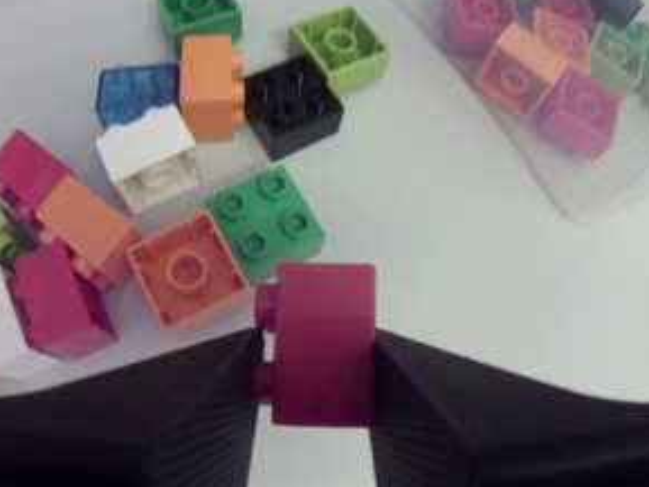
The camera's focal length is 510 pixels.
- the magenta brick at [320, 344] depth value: 0.092 meters.
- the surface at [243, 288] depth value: 0.164 meters.
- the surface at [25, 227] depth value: 0.174 meters.
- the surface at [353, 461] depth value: 0.168 meters.
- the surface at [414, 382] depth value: 0.066 meters.
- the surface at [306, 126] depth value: 0.190 meters.
